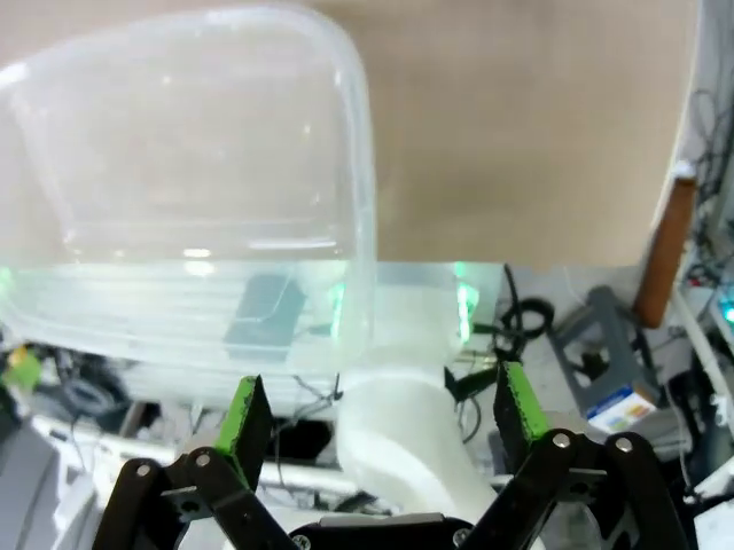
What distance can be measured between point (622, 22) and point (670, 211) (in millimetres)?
1351

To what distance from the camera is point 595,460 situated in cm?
8.8

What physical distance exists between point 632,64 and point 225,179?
28.2cm

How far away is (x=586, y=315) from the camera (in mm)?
1457

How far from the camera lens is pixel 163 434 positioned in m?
0.814

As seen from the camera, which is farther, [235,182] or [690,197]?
[690,197]

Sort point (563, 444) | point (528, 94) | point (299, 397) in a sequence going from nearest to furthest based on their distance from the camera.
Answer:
point (563, 444) → point (528, 94) → point (299, 397)

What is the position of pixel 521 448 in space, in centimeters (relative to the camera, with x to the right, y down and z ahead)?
(4.3, 4.6, 10.3)

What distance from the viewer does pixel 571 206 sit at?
0.264 m

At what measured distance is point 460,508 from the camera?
0.836 feet

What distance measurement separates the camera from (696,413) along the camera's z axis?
1595 millimetres

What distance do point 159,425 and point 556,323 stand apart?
1.473 m

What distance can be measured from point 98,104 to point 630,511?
349mm

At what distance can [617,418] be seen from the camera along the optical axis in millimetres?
1201

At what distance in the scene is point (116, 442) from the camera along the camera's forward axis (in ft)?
2.477

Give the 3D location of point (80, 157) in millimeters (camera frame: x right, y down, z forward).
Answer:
(-227, -99, 262)

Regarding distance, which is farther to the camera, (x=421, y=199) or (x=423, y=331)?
(x=423, y=331)

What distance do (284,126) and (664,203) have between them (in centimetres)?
27.9

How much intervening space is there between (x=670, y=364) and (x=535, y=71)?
214.0 cm

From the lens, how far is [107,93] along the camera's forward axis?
0.228 m

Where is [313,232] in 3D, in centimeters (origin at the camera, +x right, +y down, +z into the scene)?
(-3.9, -3.7, 29.7)

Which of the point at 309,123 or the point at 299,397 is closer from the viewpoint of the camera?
the point at 309,123

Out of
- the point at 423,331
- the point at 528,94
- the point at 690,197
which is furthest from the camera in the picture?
the point at 690,197
